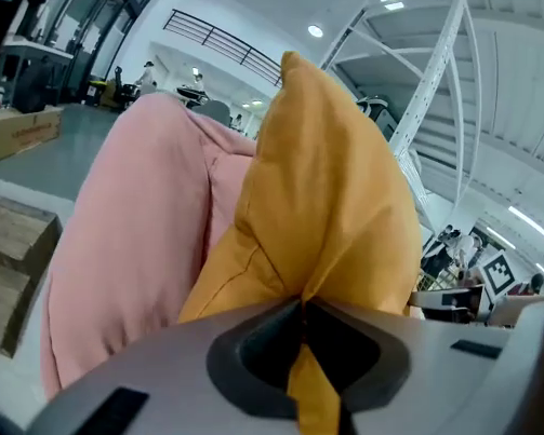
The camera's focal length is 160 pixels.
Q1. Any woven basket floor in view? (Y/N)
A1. N

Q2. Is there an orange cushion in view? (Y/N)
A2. Y

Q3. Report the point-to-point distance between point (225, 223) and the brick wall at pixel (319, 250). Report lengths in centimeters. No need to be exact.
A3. No brick wall in view, so I can't say.

